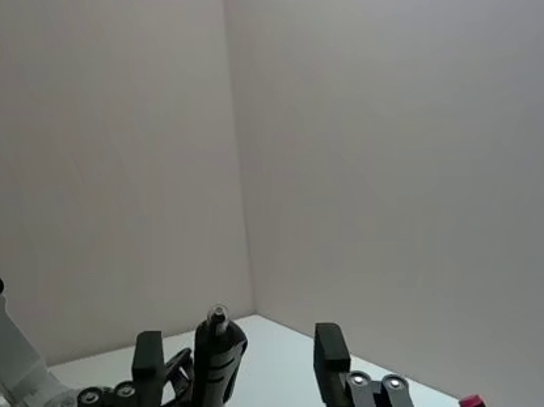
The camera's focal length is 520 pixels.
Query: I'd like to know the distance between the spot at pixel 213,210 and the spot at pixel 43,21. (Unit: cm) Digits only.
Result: 41.0
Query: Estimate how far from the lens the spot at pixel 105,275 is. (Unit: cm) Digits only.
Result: 83.2
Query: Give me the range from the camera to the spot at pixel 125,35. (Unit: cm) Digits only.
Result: 80.3
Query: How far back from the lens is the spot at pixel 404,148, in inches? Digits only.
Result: 25.1
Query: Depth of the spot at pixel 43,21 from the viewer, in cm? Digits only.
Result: 73.8
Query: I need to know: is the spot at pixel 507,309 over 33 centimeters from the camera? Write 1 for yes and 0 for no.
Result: 1
